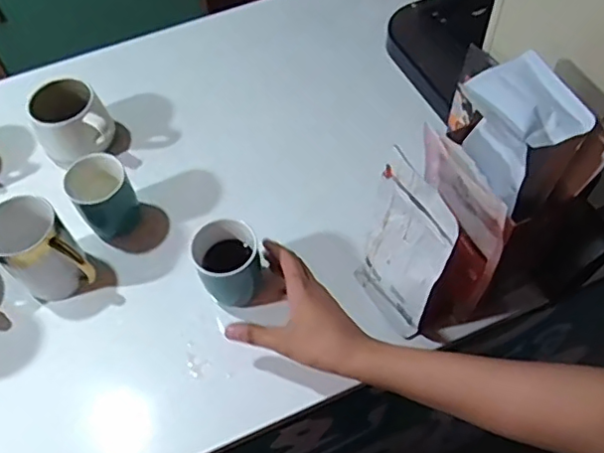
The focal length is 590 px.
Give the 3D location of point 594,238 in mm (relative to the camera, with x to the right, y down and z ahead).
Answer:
(253, 11, 506)

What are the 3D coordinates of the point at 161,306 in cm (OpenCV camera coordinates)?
(-14.8, 8.4, 61.9)

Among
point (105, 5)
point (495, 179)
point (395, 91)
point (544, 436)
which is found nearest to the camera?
point (544, 436)

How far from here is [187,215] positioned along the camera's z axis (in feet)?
2.214

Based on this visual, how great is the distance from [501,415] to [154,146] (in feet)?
1.683

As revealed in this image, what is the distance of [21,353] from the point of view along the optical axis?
1.998ft

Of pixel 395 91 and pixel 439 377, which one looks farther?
pixel 395 91

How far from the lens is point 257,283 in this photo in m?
0.619

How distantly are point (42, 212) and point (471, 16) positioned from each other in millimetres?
575

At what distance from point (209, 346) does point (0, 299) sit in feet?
0.777

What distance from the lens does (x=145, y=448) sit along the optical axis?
567 mm

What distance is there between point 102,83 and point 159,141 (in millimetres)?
258

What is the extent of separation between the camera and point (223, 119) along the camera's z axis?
1.015m

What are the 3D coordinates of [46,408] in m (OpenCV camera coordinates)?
(-0.256, 0.182, 0.586)

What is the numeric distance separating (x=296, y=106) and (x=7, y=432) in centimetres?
66.1

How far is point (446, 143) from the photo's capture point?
476mm

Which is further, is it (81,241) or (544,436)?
(81,241)

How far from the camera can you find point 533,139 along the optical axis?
43.7 cm

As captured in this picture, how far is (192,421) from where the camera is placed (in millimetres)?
573

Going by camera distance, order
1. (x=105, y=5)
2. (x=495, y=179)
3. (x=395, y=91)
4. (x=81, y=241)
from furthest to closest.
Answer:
(x=105, y=5), (x=395, y=91), (x=81, y=241), (x=495, y=179)

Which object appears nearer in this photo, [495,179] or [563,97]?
[563,97]

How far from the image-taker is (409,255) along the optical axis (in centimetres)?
52.6

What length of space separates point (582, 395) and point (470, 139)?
0.236 meters
